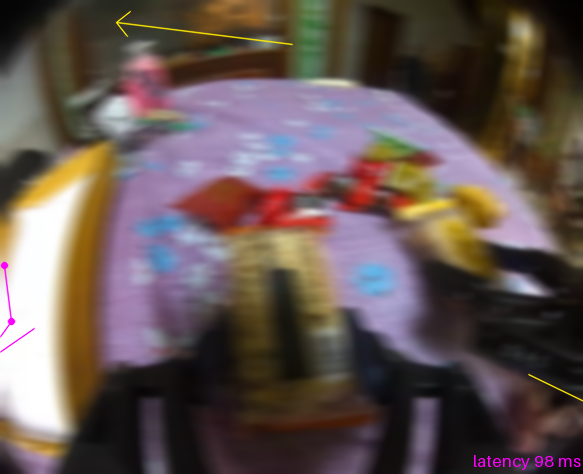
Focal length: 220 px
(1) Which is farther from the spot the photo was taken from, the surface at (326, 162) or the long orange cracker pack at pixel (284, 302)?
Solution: The surface at (326, 162).
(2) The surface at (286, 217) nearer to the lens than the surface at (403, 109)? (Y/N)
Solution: Y.
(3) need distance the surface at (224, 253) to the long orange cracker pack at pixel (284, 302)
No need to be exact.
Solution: 60 mm.
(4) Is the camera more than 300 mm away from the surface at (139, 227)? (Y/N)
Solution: N.
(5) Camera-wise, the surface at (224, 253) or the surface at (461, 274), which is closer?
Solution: The surface at (461, 274).
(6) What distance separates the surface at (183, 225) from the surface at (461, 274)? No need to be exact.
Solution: 197 mm.
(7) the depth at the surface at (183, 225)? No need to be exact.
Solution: 163 mm.
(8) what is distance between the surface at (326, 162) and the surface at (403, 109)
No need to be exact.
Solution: 362 mm.
